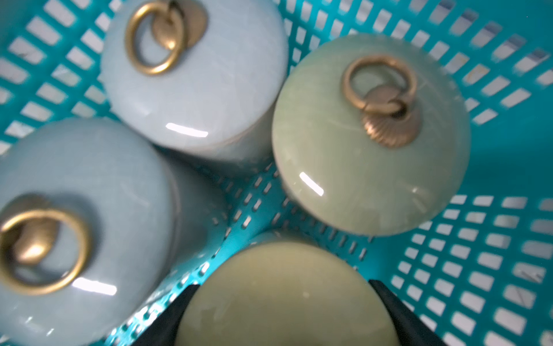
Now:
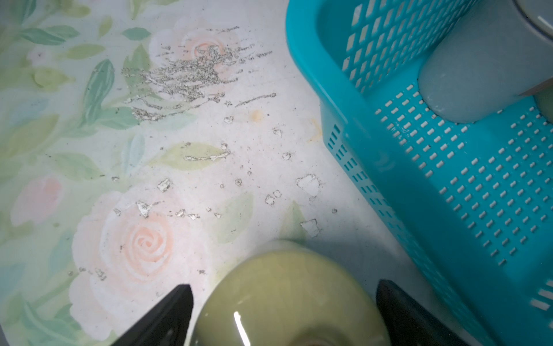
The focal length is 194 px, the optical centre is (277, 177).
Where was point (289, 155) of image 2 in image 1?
out of view
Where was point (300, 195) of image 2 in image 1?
out of view
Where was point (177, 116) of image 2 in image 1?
out of view
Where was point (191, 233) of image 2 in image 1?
out of view
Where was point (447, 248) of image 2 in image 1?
moved
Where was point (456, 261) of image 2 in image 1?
moved
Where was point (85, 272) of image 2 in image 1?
out of view
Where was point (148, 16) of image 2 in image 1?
out of view
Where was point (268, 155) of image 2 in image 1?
out of view
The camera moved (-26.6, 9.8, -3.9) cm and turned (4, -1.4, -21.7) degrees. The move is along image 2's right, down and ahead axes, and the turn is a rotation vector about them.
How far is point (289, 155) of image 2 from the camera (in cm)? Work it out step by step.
Match in image 1: out of view, so can't triangulate
Depth ≈ 17.5 cm
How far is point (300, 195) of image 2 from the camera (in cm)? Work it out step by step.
Match in image 1: out of view, so can't triangulate
Depth ≈ 16.8 cm
